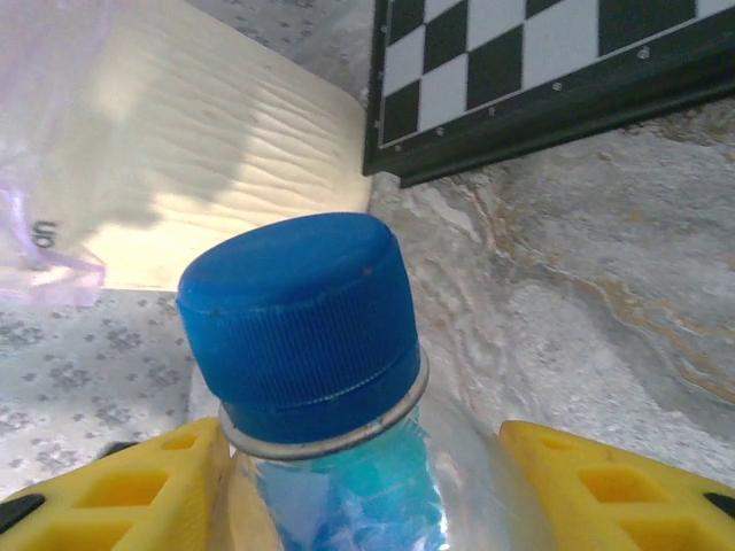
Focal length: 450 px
Operator: Tell me the distance from the viewpoint to the blue-labelled bottle. Use inches. No need to be exact. Answer in a sentence.
Robot: The blue-labelled bottle lies at roughly 3 inches from the camera.
Operator: Say how far the blue cap at (296, 309) is from the chessboard at (471, 74). Use inches. No need to be exact. Answer in a sentence.
Robot: From the blue cap at (296, 309) to the chessboard at (471, 74) it is 10 inches.
Operator: Which is nearest the camera out of the blue cap and the chessboard? Answer in a sentence.
Robot: Of the blue cap and the chessboard, the camera is closer to the blue cap.
